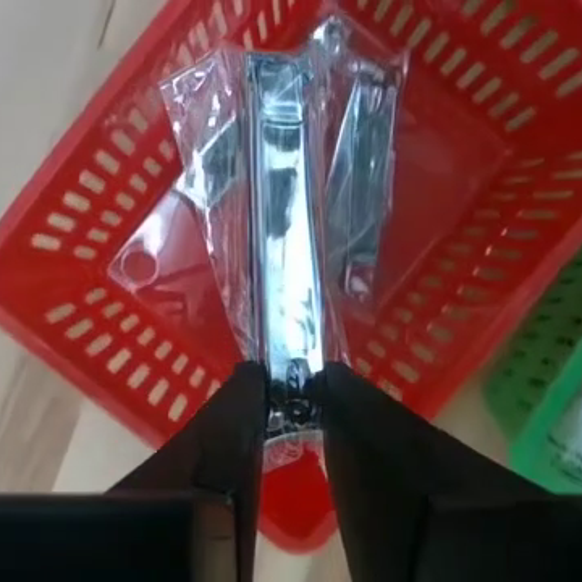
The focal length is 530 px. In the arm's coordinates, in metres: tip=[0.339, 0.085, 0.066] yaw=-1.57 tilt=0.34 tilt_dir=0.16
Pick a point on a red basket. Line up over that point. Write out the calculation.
Red basket: pixel (547, 105)
Spot straight below the gripper: (298, 387)
Gap right in the picture ≈ 0.075 m
Gap up in the picture ≈ 0.074 m
Picture right, in the arm's axes = (cos(yaw), sin(yaw)) = (cos(-1.57), sin(-1.57)) = (0.001, -1.000)
Picture up, in the arm's axes = (-sin(yaw), cos(yaw)) = (1.000, 0.001)
Move = gap right × picture right + gap up × picture up = 0.075 × (0.001, -1.000) + 0.074 × (1.000, 0.001) = (0.074, -0.075) m
Goal = tip + move = (0.339, 0.085) + (0.074, -0.075) = (0.413, 0.010) m
Length of the move = √(0.074² + (-0.075)²) = 0.105 m
Lined up before moving (within 0.02 m)? 0.105 ≥ 0.02, so no
